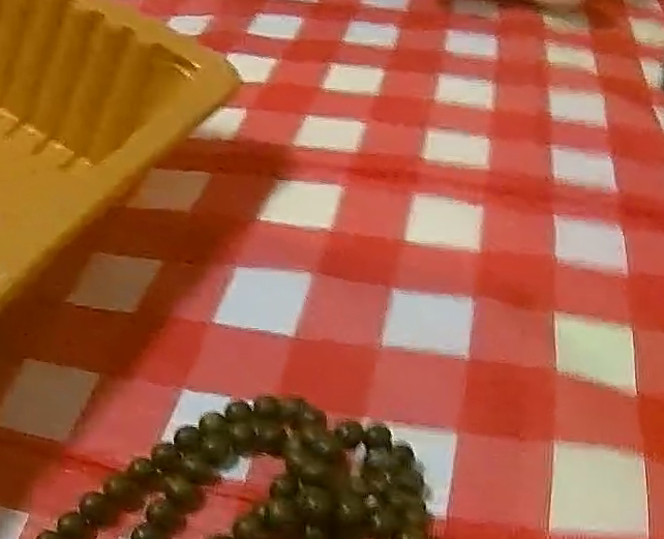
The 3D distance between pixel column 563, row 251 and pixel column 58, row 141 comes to 215 millimeters.
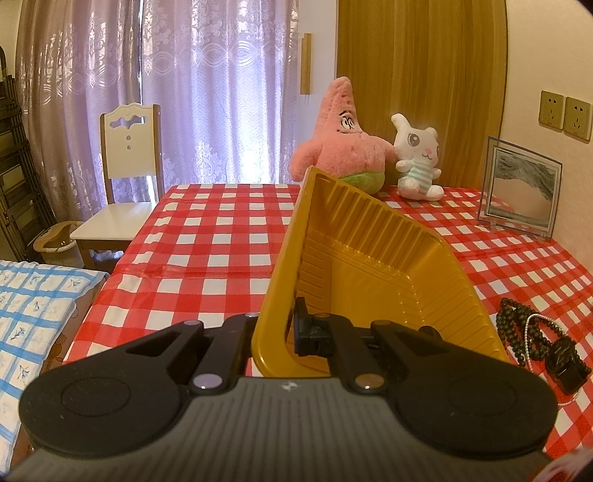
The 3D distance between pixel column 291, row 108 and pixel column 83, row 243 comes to 1217 millimeters.
